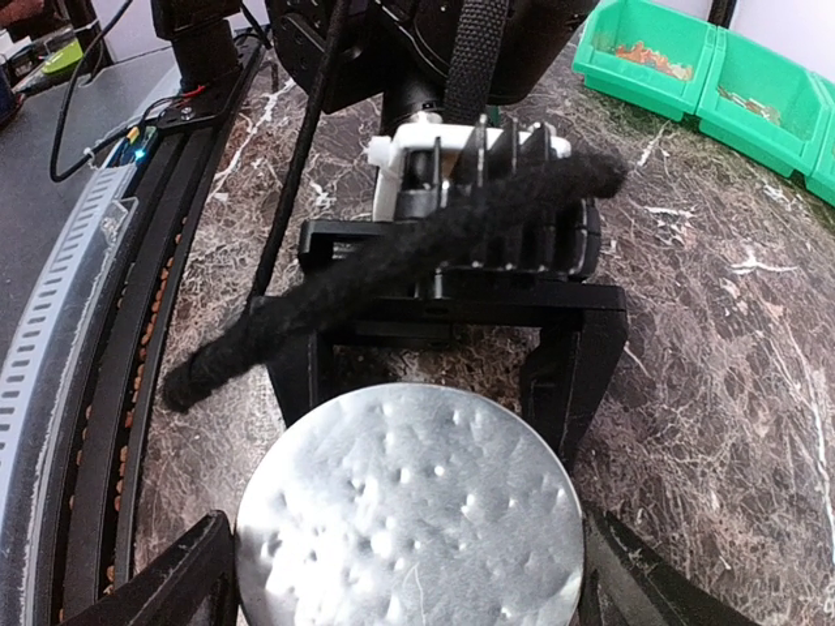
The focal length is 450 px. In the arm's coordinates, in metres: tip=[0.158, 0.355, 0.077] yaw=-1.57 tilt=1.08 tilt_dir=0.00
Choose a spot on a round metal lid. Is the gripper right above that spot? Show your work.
Round metal lid: at (410, 502)
Where the gripper would land: (406, 540)
Error right in the picture ~ 0.000 m
Error up in the picture ~ 0.009 m
Picture right, in the arm's axes = (cos(yaw), sin(yaw)) = (cos(-1.57), sin(-1.57)) = (0.001, -1.000)
Picture up, in the arm's axes = (-sin(yaw), cos(yaw)) = (1.000, 0.001)
Move = error right * picture right + error up * picture up = 0.000 * (0.001, -1.000) + 0.009 * (1.000, 0.001) = (0.009, 0.000) m
Goal = tip + move = (0.158, 0.355) + (0.009, 0.000) = (0.167, 0.355) m
Length of the move = sqrt(0.009**2 + 0.000**2) = 0.009 m
Lined up (within 0.02 m)? 0.009 < 0.02, so yes
